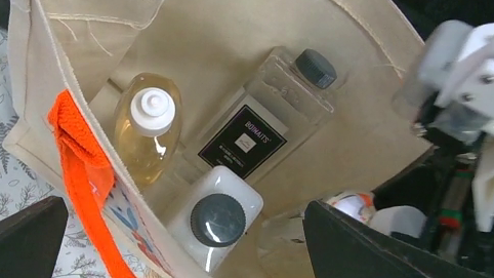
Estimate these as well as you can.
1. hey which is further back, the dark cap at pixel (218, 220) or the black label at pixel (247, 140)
The black label.
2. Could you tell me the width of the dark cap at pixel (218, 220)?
1.4 inches.
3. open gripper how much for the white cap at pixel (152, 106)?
1.2 inches.
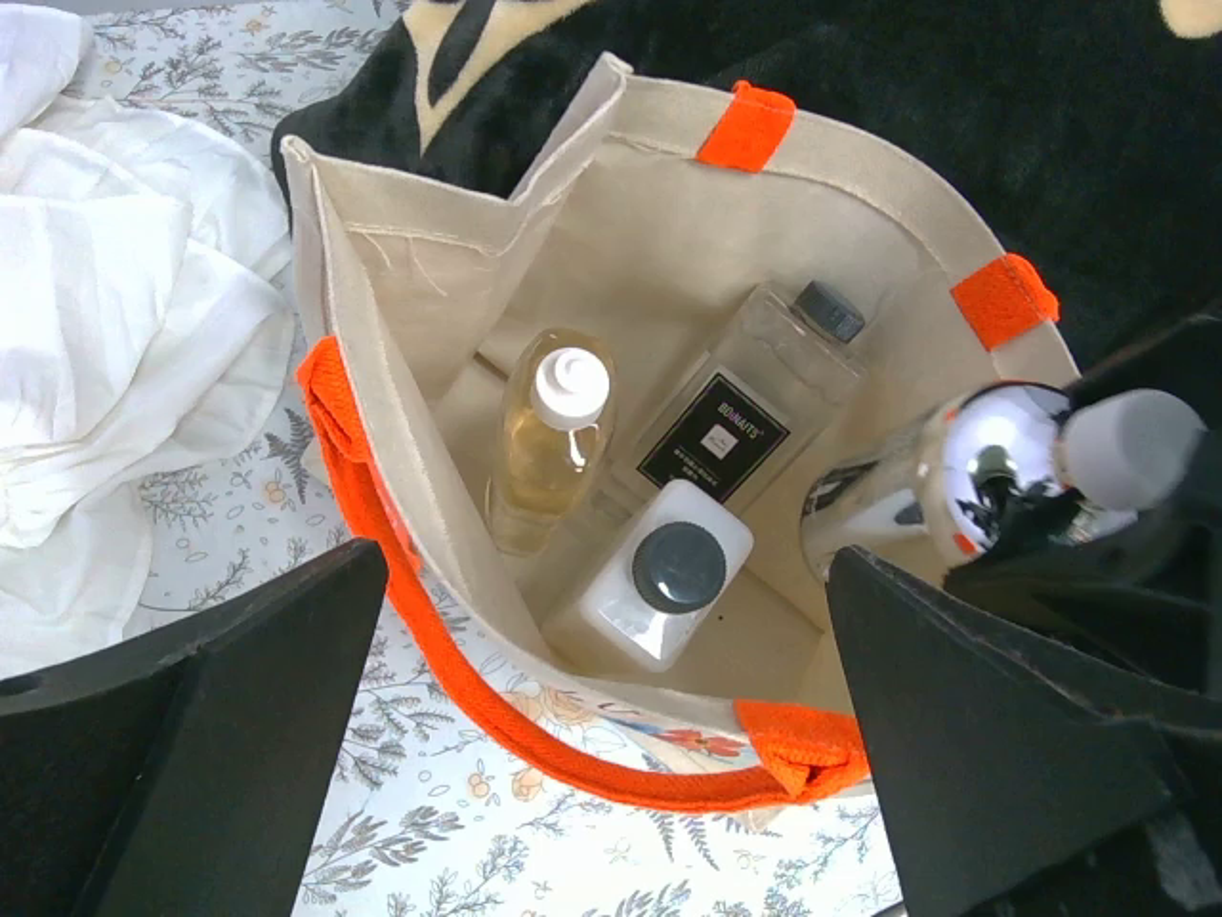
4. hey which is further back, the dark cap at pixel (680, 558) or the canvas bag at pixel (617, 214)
The canvas bag.
